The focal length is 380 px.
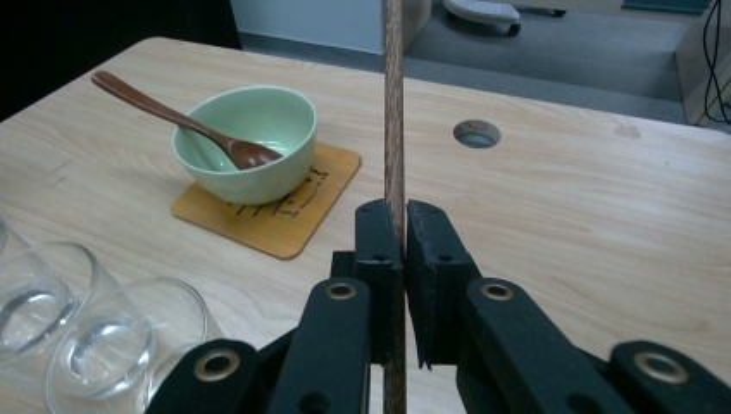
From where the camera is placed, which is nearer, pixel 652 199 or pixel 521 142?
pixel 652 199

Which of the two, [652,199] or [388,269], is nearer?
[388,269]

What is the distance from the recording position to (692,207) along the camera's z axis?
32.0 cm

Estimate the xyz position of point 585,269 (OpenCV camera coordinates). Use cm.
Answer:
(16.9, 4.8, 28.5)

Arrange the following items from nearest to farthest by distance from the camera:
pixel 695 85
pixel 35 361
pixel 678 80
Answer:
pixel 35 361 < pixel 695 85 < pixel 678 80

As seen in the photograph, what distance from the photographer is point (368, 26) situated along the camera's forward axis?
1554mm

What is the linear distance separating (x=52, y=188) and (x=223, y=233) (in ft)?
0.676

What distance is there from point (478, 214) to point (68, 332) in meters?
0.289

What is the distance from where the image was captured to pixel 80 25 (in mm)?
1368

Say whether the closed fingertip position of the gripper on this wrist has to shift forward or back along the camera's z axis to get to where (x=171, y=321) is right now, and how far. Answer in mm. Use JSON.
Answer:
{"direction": "forward", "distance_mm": 112}

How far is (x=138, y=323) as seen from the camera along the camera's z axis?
218 mm

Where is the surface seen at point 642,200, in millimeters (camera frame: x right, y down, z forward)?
(245, -5, 327)

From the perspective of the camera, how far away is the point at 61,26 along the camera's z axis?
1.320 meters

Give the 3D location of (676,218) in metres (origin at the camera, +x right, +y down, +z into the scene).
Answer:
(0.264, 0.010, 0.313)

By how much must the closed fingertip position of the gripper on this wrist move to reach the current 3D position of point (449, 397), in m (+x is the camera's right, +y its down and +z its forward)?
(0.044, 0.112, 0.119)

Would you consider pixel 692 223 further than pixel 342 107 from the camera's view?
No

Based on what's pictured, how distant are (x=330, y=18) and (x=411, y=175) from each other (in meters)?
1.467

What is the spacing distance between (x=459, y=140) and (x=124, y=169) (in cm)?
35.3

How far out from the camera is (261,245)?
312 mm

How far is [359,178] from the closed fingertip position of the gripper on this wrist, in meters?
0.254

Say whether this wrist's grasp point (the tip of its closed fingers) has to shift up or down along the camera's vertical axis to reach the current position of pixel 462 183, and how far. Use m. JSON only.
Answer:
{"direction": "up", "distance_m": 0.028}

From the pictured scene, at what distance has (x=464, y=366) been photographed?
0.076m

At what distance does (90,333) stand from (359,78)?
0.398 metres

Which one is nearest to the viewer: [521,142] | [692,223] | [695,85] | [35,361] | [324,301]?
[324,301]

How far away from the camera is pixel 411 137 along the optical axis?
1.320 feet

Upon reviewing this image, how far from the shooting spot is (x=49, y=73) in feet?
4.392

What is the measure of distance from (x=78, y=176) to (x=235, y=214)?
194 millimetres
